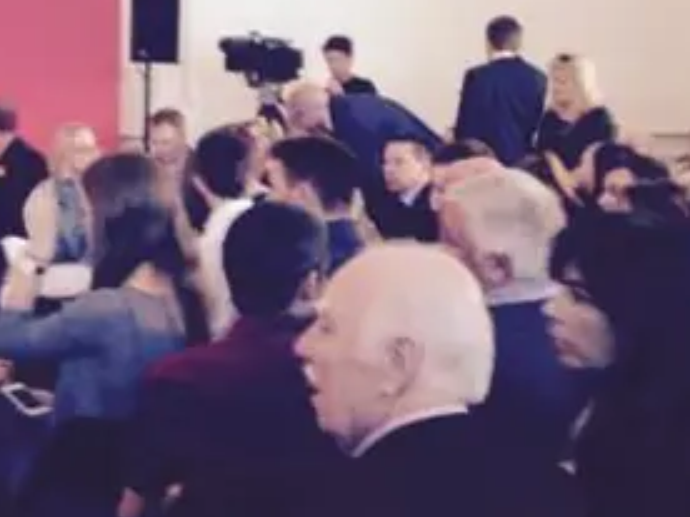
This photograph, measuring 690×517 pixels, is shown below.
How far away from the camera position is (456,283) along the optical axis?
1.96m

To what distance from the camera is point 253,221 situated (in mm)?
2703

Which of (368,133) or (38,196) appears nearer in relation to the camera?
(38,196)

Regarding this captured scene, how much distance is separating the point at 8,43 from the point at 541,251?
227 inches

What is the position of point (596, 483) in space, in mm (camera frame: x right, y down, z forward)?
(378, 339, 2400)

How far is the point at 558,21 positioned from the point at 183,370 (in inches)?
389

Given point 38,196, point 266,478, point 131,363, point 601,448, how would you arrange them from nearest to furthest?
point 266,478, point 601,448, point 131,363, point 38,196

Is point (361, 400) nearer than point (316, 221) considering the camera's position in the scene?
Yes

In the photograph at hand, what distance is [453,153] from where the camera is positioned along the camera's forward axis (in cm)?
568

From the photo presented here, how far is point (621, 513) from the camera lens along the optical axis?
2358mm

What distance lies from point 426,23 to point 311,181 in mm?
7416

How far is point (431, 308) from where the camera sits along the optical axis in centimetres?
192

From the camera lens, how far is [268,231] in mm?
2680

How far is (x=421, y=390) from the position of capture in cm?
188

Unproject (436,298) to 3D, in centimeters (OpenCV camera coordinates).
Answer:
(11, 5, 194)

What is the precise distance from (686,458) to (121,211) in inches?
58.7

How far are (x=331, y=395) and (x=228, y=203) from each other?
253 centimetres

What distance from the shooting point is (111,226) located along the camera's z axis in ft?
11.2

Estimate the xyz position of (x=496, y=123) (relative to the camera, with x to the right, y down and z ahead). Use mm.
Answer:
(737, -659, 7736)

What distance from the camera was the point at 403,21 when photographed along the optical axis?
37.0ft

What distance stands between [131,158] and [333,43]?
19.4 feet

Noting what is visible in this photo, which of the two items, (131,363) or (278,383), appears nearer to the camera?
(278,383)

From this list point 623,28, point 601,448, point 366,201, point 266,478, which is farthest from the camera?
point 623,28
